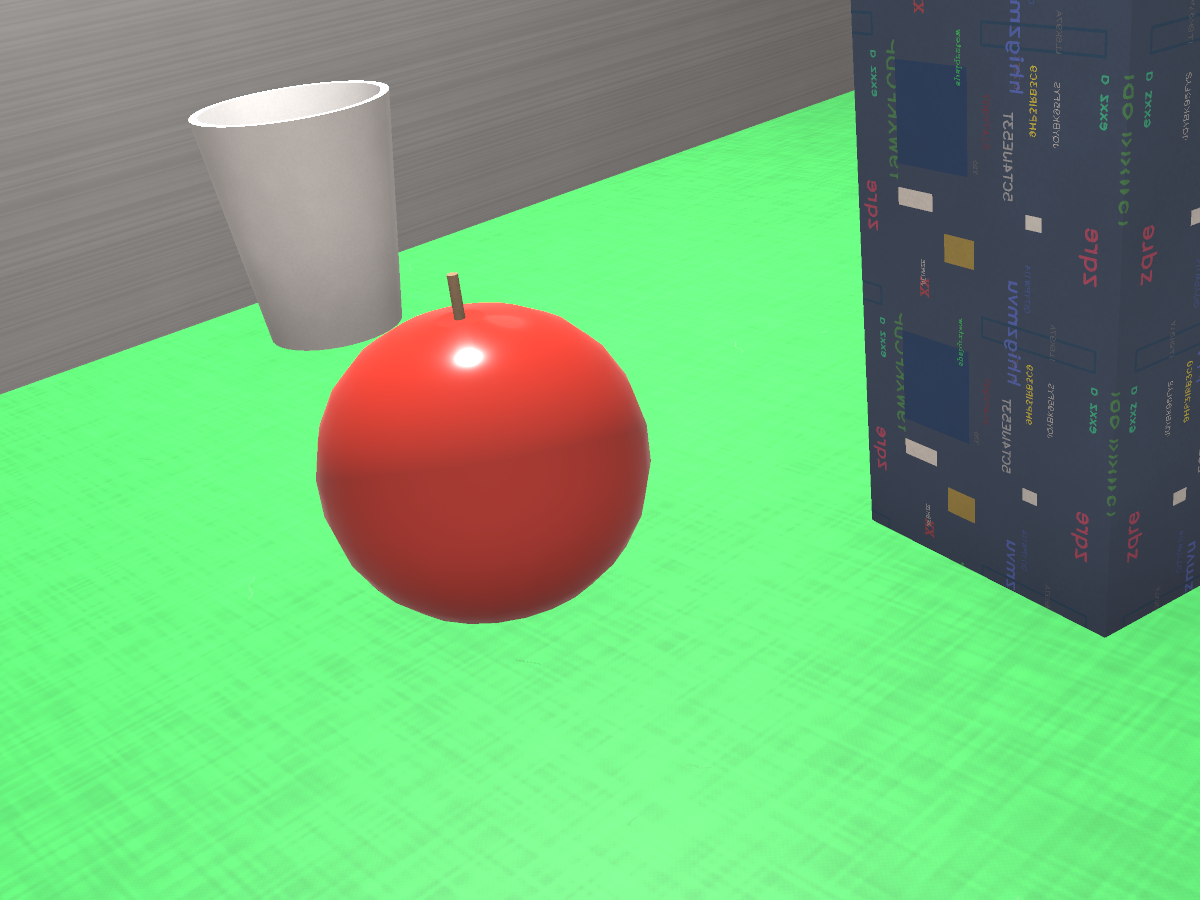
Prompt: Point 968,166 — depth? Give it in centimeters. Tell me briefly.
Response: Around 27.5 cm.

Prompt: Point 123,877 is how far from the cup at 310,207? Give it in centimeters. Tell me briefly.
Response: It comes to 27.4 cm.

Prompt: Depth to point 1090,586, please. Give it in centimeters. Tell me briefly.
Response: 28.4 cm or so.

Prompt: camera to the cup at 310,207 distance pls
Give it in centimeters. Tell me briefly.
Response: 47.5 cm from the camera.

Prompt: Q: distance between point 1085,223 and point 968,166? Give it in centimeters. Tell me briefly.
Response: 3.0 cm

